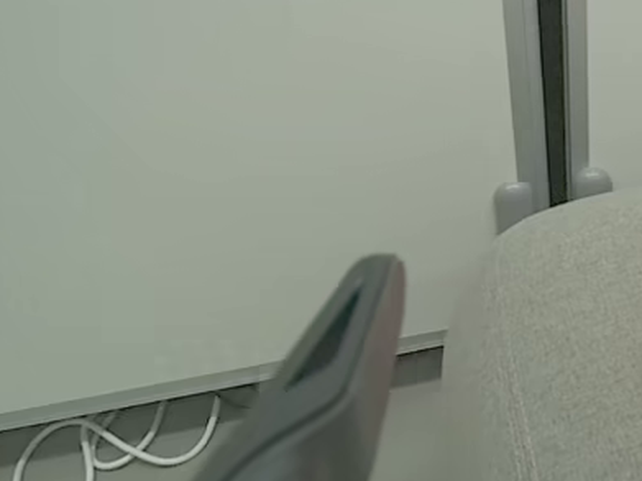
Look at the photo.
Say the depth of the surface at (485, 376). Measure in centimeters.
40.3 cm.
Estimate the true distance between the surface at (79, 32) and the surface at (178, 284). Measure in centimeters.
24.0 cm.
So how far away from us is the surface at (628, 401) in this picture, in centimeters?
31.3 cm.
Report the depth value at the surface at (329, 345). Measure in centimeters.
9.3 cm.
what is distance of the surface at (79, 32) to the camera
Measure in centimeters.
70.8 cm.
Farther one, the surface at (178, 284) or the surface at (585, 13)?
The surface at (178, 284).
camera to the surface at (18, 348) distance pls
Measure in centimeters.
85.5 cm.
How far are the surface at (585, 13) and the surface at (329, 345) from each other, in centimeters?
66.8 cm.
